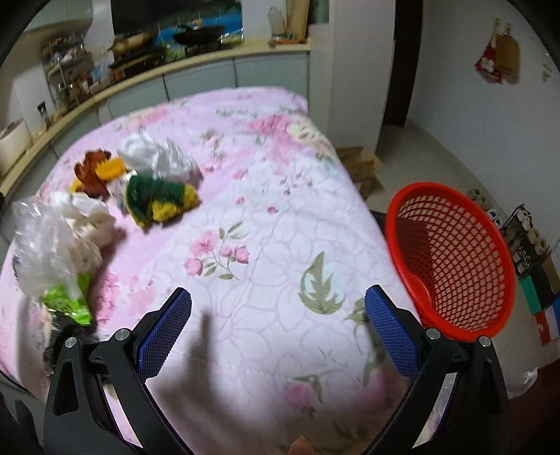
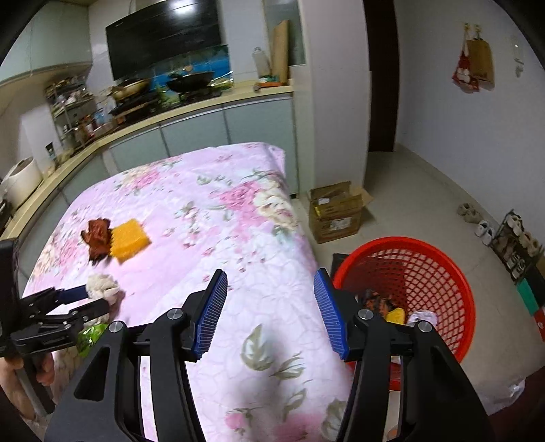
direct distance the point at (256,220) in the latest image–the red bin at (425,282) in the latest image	11.2 in
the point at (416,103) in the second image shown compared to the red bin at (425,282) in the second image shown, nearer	the red bin at (425,282) in the second image shown
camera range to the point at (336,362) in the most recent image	6.0 in
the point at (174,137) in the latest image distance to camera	39.6 in
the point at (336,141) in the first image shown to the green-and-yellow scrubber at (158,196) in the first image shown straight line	40.1 in
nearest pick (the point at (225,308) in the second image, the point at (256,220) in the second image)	the point at (225,308) in the second image
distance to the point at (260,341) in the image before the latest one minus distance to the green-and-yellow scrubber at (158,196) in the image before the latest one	-2.0 in
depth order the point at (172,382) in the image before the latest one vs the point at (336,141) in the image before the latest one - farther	the point at (336,141) in the image before the latest one
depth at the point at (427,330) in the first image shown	2.5 in
